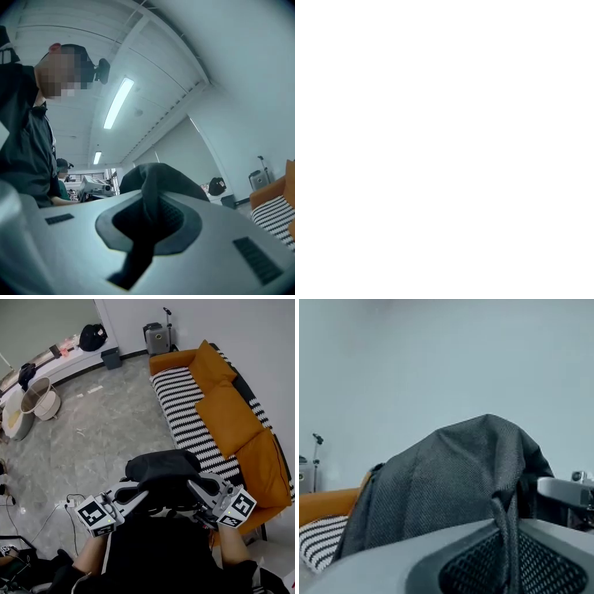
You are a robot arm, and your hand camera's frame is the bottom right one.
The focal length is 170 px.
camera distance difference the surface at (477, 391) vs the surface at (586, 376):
37cm
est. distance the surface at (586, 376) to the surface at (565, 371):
13cm
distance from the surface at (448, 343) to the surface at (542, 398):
85cm
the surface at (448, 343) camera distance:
126cm
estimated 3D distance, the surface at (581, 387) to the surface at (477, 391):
67cm
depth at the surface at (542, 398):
90cm
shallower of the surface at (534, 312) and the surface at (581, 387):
the surface at (581, 387)
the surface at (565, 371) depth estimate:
82cm
